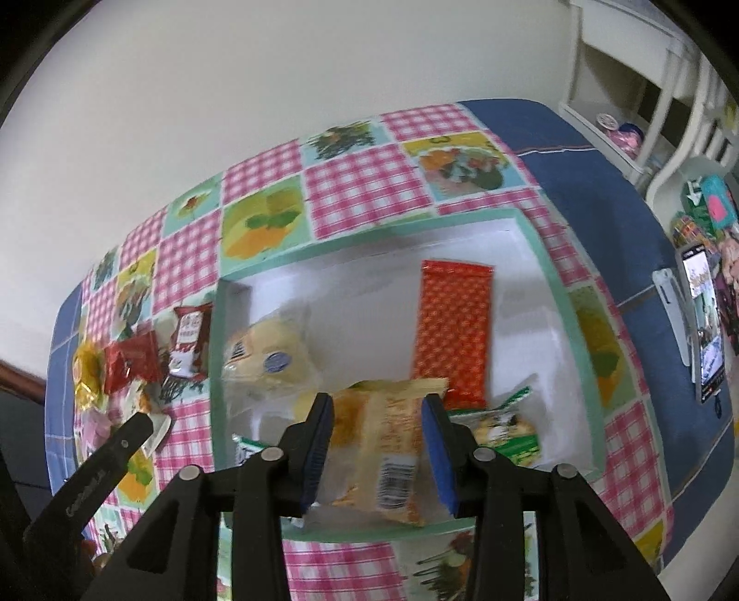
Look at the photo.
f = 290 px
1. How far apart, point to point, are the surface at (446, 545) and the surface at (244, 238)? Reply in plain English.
35.7 cm
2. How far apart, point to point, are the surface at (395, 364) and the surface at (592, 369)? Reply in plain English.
15.1 cm
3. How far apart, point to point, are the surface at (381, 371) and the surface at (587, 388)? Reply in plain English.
16.0 cm
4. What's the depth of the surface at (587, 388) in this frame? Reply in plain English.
16.1 cm or so.
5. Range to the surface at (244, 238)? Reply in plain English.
That's 29.1 cm.
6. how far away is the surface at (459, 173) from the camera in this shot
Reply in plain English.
Maybe 27.4 cm.
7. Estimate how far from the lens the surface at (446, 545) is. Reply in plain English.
Looks like 15.7 cm.
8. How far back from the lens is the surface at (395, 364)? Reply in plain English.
21.5 cm, roughly.
